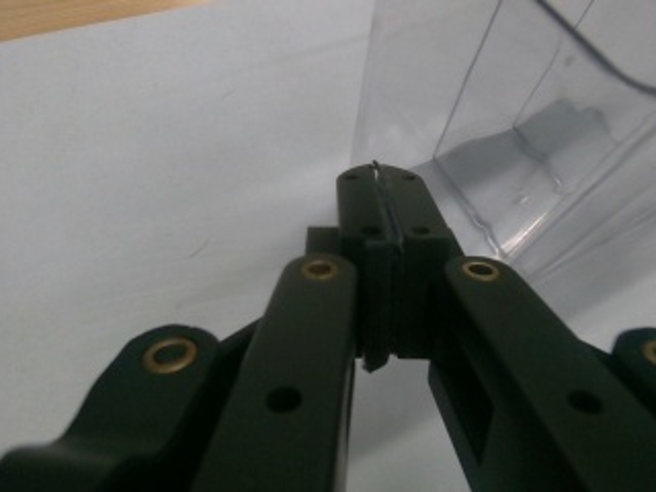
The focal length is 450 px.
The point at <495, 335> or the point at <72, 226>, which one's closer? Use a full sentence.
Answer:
Looking at the point at <72, 226> and the point at <495, 335>, the camera sits closer to the point at <495, 335>.
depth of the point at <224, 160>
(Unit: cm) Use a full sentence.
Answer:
The point at <224, 160> has a depth from the camera of 17 cm.
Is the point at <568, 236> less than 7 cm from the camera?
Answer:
no
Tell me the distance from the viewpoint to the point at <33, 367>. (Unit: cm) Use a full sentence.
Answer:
The distance from the camera to the point at <33, 367> is 13 cm.
